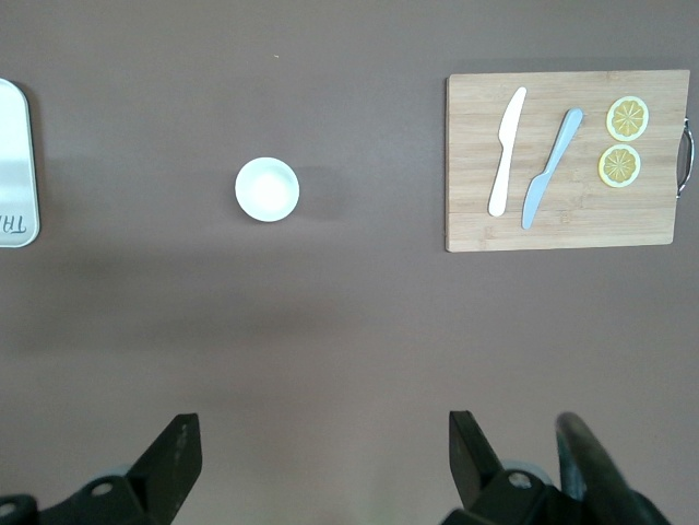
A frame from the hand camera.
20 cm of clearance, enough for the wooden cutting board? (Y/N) N
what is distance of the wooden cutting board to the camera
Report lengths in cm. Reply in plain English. About 59.4 cm from the camera.
